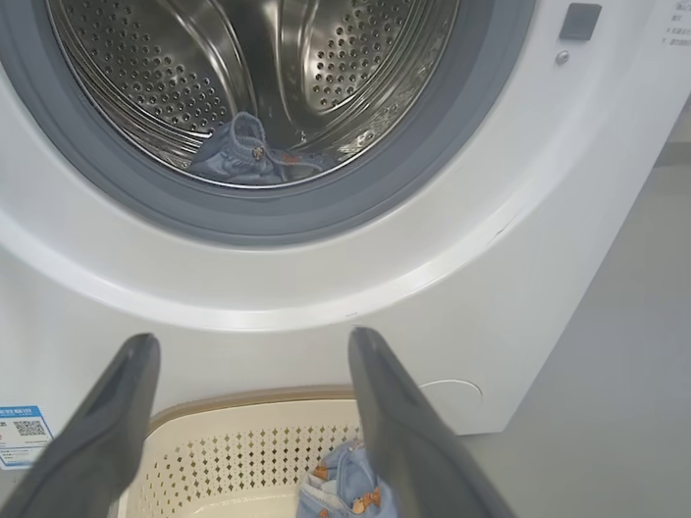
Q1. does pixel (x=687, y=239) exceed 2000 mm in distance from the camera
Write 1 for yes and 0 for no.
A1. 0

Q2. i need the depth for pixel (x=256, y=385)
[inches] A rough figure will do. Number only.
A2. 18

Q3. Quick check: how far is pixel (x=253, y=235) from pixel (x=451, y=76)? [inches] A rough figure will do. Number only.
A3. 7

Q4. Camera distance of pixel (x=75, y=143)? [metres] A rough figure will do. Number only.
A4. 0.29

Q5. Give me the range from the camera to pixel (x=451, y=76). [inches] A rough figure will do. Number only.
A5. 13

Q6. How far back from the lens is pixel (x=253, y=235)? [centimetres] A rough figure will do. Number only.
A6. 37

